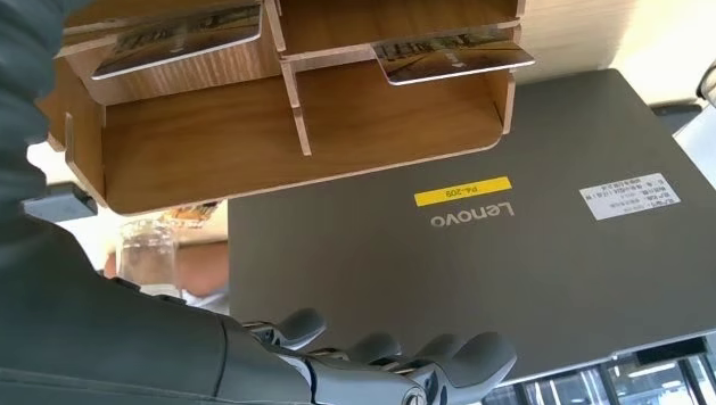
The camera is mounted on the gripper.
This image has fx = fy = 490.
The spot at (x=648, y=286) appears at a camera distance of 31.7 cm.
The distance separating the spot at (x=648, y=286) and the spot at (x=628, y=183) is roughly 8.9 cm.
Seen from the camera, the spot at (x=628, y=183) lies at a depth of 36.9 cm.
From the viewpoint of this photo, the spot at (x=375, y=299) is 33.3 cm away.
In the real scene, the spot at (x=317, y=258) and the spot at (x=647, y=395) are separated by 551.0 cm, point to point.
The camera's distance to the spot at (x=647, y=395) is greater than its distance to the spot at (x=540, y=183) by 426.9 cm.
